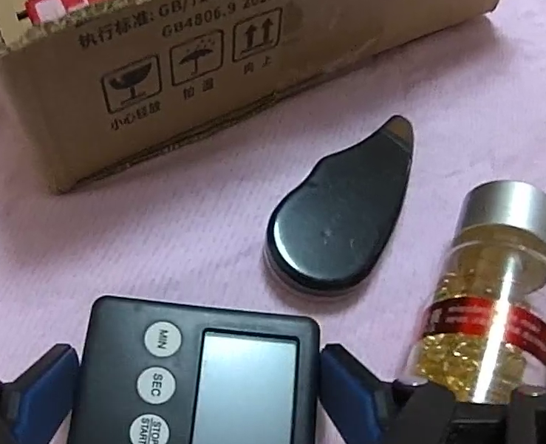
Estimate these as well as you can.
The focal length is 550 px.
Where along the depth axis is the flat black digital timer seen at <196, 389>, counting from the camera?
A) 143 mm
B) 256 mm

A) 143 mm

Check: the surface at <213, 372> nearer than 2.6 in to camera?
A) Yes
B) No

B) No

